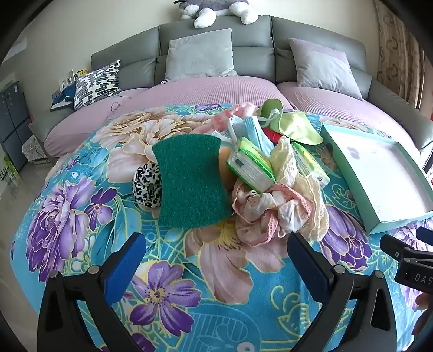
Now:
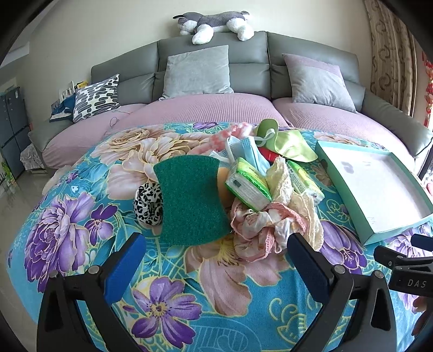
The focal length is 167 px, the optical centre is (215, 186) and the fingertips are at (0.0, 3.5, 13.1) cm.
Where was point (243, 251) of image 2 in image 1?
[245, 234]
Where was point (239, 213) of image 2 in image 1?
[241, 194]
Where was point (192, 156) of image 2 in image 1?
[193, 135]
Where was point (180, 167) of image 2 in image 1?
[180, 146]
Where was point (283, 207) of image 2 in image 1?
[288, 189]
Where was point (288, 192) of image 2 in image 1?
[293, 174]
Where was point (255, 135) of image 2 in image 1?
[259, 115]
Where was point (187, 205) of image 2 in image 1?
[186, 186]
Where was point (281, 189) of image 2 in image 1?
[286, 170]
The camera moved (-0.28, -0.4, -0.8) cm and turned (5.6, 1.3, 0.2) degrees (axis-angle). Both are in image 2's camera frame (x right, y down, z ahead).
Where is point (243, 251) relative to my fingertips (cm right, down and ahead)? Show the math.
Match in image 1: (245, 234)
Lens distortion: small
Corrected for the turn = (245, 234) rotated by (-5.6, -1.3, -0.2) degrees = (242, 252)
Parallax in x = 242 - 243 = -1 px, too small to triangulate
Estimated depth ≈ 15.8 cm
Right of the camera ≈ 2.8 cm
Down from the camera ≈ 6.6 cm
Offset = (right, down, depth) - fingertips = (2.8, 6.6, 15.8) - (0.0, 3.5, 13.1) = (2.8, 3.1, 2.7) cm
Between the fingers? no
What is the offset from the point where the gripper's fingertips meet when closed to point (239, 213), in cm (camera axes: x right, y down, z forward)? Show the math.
Match in image 1: (241, 194)
Lens distortion: small
Corrected for the turn = (241, 194) rotated by (-5.6, -1.3, -0.2) degrees = (237, 210)
Parallax in y = 210 - 213 = -3 px, too small to triangulate
Estimated depth ≈ 16.7 cm
Right of the camera = (x - centre x) × depth / focal length = (239 - 215) × 16.7 / 167 = 2.4 cm
Down from the camera = (y - centre y) × depth / focal length = (213 - 186) × 16.7 / 167 = 2.7 cm
Offset = (right, down, depth) - fingertips = (2.4, 2.7, 16.7) - (0.0, 3.5, 13.1) = (2.4, -0.8, 3.6) cm
Between the fingers? no
